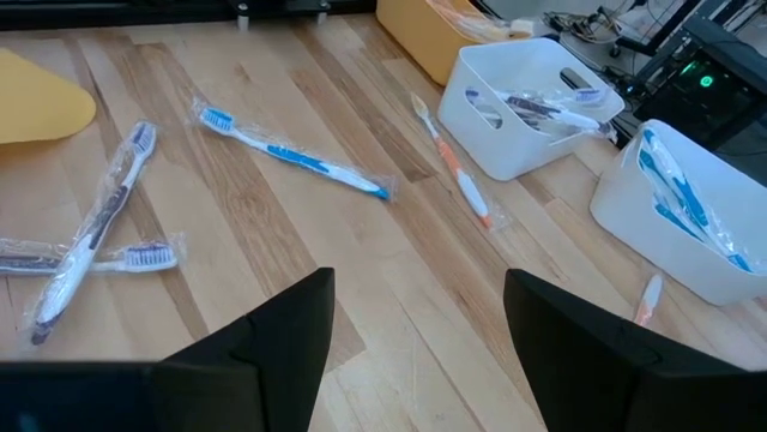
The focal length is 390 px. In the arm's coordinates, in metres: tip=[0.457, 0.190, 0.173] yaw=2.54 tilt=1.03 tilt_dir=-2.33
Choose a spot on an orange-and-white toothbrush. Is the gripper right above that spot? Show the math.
Orange-and-white toothbrush: at (464, 180)
Where the gripper would land: (323, 414)
Gap right in the image: about 0.123 m
Gap up in the image: about 0.227 m
Image right, in the arm's axes = (cos(yaw), sin(yaw)) = (cos(2.54), sin(2.54)) = (-0.824, 0.566)
Image up, in the arm's axes = (-sin(yaw), cos(yaw)) = (-0.566, -0.824)
Move = gap right * image right + gap up * image up = 0.123 * (-0.824, 0.566) + 0.227 * (-0.566, -0.824) = (-0.230, -0.117) m
Goal = tip + move = (0.457, 0.190) + (-0.230, -0.117) = (0.227, 0.073) m
Distance to move = sqrt((-0.230)^2 + (-0.117)^2) = 0.258 m
Lined up (within 0.02 m)? 0.258 >= 0.02, so no
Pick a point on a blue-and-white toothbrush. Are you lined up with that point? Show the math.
Blue-and-white toothbrush: at (217, 119)
Where the gripper would land: (323, 414)
Gap right in the image: about -0.121 m
Gap up in the image: about 0.226 m
Image right, in the arm's axes = (cos(yaw), sin(yaw)) = (cos(2.54), sin(2.54)) = (-0.824, 0.566)
Image up, in the arm's axes = (-sin(yaw), cos(yaw)) = (-0.566, -0.824)
Move = gap right * image right + gap up * image up = -0.121 * (-0.824, 0.566) + 0.226 * (-0.566, -0.824) = (-0.028, -0.255) m
Goal = tip + move = (0.457, 0.190) + (-0.028, -0.255) = (0.429, -0.065) m
Distance to move = sqrt((-0.028)^2 + (-0.255)^2) = 0.257 m
Lined up (within 0.02 m)? 0.257 >= 0.02, so no
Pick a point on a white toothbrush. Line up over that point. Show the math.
White toothbrush: at (60, 292)
Where the gripper would land: (323, 414)
Gap right in the image: about -0.166 m
Gap up in the image: about 0.051 m
Image right, in the arm's axes = (cos(yaw), sin(yaw)) = (cos(2.54), sin(2.54)) = (-0.824, 0.566)
Image up, in the arm's axes = (-sin(yaw), cos(yaw)) = (-0.566, -0.824)
Move = gap right * image right + gap up * image up = -0.166 * (-0.824, 0.566) + 0.051 * (-0.566, -0.824) = (0.108, -0.136) m
Goal = tip + move = (0.457, 0.190) + (0.108, -0.136) = (0.565, 0.054) m
Distance to move = sqrt(0.108^2 + (-0.136)^2) = 0.174 m
Lined up to begin with (within 0.02 m)? 0.174 >= 0.02, so no
